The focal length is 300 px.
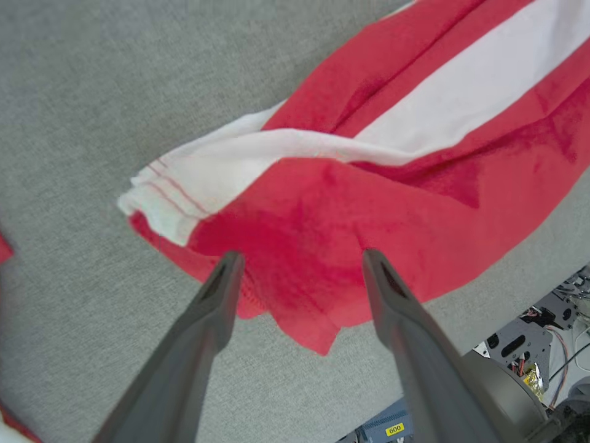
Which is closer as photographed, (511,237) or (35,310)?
(35,310)

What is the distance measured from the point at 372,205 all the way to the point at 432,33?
10.8 centimetres

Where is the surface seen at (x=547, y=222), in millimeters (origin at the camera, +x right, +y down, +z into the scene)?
(185, 1, 217)

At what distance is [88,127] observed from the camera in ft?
0.473

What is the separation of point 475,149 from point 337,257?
0.114m

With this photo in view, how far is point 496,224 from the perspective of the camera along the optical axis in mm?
197

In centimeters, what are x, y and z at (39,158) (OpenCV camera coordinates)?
(-12.3, -3.0, 14.2)

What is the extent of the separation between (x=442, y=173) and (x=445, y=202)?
0.062 ft

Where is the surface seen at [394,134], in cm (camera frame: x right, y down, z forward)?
(5.8, -5.1, 17.6)

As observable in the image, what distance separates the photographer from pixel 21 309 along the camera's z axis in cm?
15.1

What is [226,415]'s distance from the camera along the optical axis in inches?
7.08

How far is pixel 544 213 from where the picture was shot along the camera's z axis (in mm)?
208

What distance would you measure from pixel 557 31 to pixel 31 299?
0.354m

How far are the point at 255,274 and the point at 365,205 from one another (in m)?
0.072

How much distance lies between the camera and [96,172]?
0.147 metres

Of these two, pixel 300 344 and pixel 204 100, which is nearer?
pixel 204 100

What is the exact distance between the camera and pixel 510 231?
203mm

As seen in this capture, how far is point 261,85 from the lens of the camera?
15.6 centimetres

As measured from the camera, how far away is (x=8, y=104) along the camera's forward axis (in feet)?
0.452

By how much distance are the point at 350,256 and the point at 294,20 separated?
131mm
